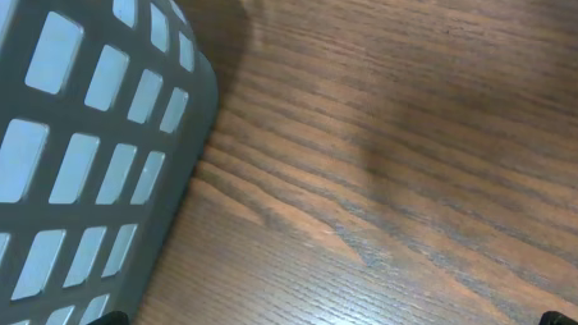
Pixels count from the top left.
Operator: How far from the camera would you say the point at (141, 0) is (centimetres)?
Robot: 15.9 centimetres
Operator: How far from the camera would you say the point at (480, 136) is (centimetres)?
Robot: 19.8 centimetres
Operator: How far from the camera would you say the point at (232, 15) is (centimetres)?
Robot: 25.4 centimetres
